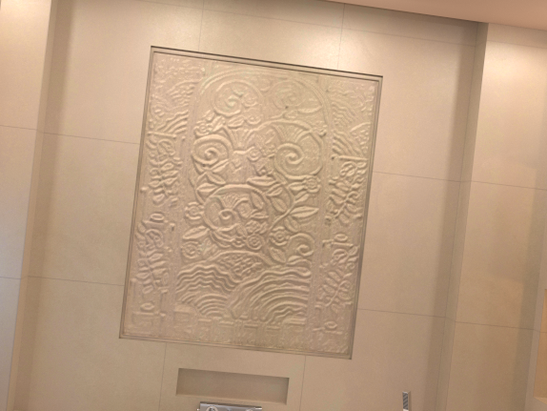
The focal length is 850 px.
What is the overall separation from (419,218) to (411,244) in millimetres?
127

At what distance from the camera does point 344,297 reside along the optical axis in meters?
3.93

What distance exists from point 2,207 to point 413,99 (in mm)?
1897

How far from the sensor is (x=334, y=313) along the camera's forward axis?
3927mm

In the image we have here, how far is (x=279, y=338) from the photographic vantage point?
390 cm

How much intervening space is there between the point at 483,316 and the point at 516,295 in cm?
18

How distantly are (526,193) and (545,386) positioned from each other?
88 centimetres

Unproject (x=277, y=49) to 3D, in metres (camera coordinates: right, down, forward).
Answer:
(0.02, -0.71, 3.88)

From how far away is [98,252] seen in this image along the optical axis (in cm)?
381

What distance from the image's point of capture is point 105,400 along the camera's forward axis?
3.81 meters

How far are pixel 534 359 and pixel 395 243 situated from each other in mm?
813

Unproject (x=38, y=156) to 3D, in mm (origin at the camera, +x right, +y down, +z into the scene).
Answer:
(-1026, -212, 3727)

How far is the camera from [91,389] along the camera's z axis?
3805mm

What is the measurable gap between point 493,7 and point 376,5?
0.51 m

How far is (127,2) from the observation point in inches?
150

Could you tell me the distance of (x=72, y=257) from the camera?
3.80 metres

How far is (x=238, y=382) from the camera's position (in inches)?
154

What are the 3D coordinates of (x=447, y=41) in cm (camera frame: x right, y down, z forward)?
(81, -77, 395)
